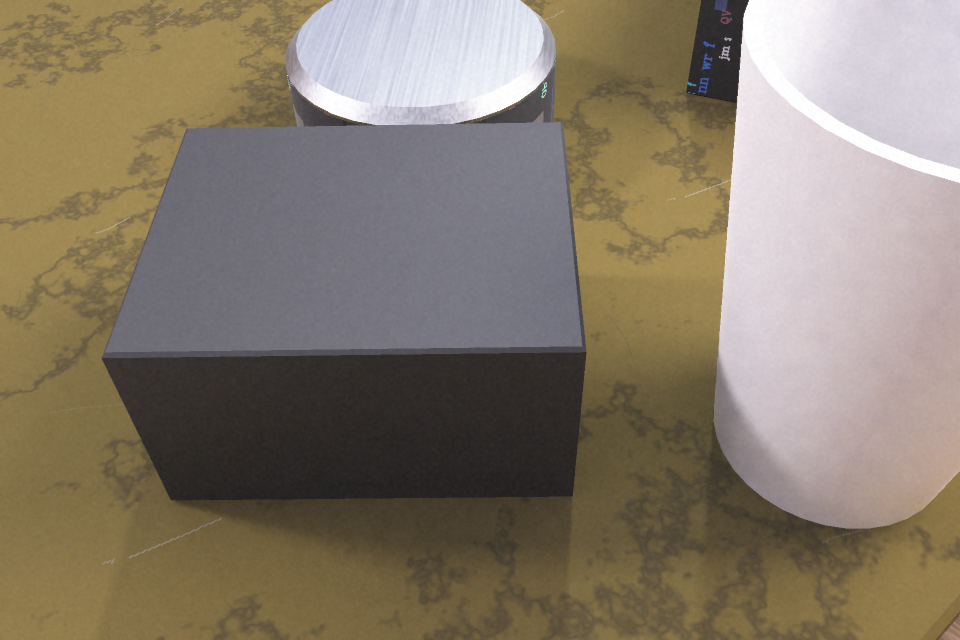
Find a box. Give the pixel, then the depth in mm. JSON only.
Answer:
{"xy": [358, 315], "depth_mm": 184}

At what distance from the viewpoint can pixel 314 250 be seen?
197 mm

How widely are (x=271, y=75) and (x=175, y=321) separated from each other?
181 millimetres

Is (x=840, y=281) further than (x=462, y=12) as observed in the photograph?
No

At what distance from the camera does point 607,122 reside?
31.5 cm

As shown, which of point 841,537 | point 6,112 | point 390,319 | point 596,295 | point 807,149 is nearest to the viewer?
point 807,149

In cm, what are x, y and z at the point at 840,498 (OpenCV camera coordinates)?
(7.7, 3.8, 19.8)

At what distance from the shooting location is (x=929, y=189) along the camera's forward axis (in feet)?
0.42

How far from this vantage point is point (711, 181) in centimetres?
29.3

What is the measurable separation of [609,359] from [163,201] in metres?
0.12

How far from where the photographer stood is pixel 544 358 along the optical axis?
7.02 inches

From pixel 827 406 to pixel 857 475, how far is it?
23mm

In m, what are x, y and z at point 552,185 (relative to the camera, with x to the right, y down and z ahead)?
(0.016, -0.031, 0.210)

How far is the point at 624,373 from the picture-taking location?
24.0 centimetres

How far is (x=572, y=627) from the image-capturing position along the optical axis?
0.19 m

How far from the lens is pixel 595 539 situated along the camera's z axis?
0.21 m

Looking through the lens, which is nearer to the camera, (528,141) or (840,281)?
(840,281)

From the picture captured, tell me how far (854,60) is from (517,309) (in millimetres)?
86
